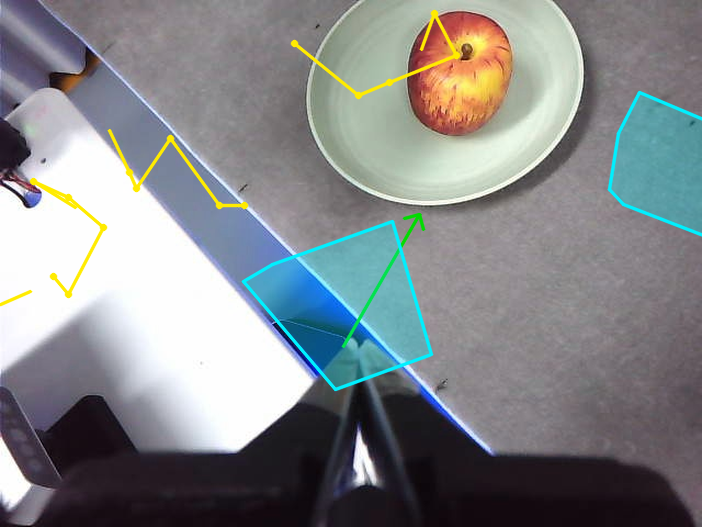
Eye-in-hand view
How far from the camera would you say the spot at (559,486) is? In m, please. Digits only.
0.054
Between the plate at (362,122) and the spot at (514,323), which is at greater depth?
plate at (362,122)
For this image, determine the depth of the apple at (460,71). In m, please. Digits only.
0.310
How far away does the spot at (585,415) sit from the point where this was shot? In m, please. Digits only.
0.304
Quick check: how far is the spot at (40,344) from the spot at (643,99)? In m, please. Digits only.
0.494
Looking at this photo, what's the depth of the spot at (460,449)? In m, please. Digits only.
0.080
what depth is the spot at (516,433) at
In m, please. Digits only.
0.309
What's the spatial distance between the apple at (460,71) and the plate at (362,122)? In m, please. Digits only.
0.105
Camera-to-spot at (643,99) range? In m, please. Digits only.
0.353
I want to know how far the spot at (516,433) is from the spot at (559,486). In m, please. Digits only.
0.278
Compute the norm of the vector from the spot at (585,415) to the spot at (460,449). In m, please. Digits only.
0.262
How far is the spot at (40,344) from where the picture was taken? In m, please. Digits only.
0.398
